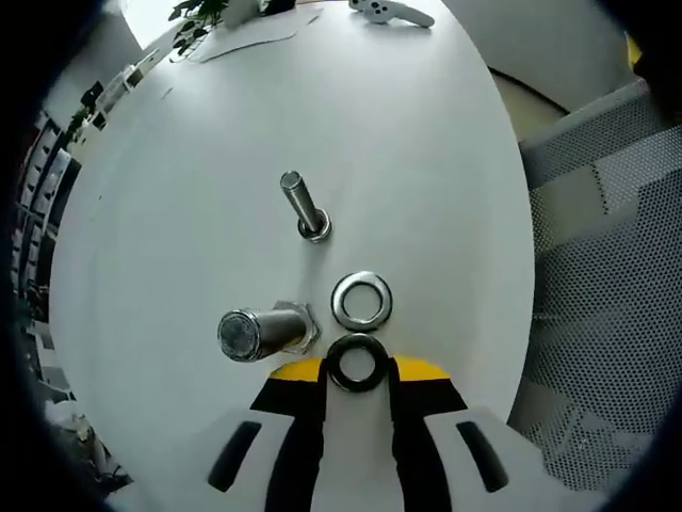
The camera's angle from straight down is 15°.
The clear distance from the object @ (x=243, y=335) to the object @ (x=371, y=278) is 1 cm.
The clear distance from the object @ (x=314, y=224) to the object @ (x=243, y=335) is 4 cm.
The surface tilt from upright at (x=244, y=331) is 80°.
